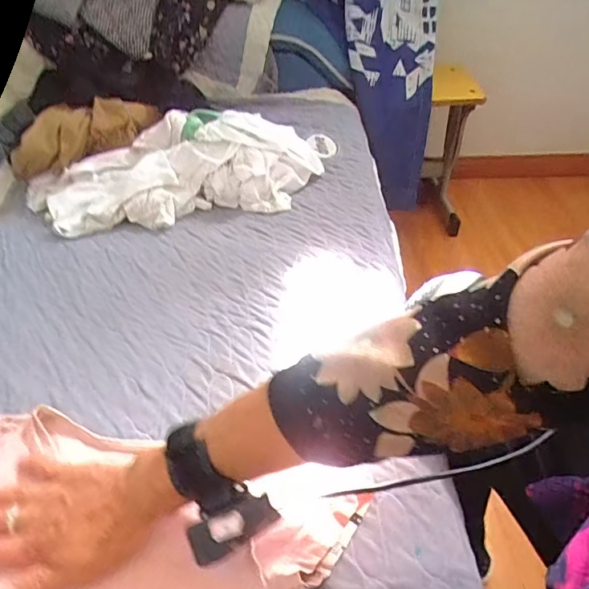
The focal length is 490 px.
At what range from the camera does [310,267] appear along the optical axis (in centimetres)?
66.6

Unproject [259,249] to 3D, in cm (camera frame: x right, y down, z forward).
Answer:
(-5.0, -6.4, 70.9)

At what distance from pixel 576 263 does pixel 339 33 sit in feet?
3.37

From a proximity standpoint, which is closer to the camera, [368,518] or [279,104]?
[368,518]

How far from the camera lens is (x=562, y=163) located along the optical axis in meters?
1.47

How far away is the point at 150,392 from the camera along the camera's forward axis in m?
0.52

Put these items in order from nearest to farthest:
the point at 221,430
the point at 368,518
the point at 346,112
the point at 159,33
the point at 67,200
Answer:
the point at 221,430 → the point at 368,518 → the point at 67,200 → the point at 159,33 → the point at 346,112

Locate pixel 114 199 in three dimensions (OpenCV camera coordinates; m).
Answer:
(-0.276, -0.146, 0.754)

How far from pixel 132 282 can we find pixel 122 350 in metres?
0.13

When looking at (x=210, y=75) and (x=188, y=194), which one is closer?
(x=188, y=194)

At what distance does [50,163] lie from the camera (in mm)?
774

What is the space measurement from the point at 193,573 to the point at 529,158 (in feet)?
5.19

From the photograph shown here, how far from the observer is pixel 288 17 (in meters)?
1.06

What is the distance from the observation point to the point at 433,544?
1.344 ft

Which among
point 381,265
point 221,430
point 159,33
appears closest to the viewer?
point 221,430

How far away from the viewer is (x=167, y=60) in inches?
40.19

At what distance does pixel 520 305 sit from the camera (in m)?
0.26

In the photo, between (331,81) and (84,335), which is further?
(331,81)

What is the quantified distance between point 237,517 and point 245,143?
0.59m

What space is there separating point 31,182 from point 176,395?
1.790 feet

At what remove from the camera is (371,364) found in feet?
0.99

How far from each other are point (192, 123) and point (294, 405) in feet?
2.03

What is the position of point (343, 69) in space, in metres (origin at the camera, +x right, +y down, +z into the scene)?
(0.112, -0.520, 1.137)
